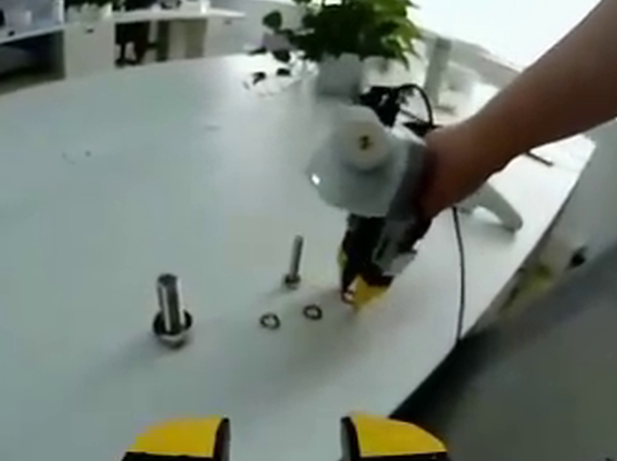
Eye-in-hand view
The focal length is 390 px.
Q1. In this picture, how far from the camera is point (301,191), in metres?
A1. Approximately 0.572 metres

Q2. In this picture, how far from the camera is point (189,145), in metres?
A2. Approximately 0.651 metres

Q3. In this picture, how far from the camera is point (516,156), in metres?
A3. Approximately 0.275 metres

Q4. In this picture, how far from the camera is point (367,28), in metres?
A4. Approximately 0.896 metres

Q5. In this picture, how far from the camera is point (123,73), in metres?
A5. Approximately 1.026 metres

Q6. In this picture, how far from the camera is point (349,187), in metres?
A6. Approximately 0.274 metres

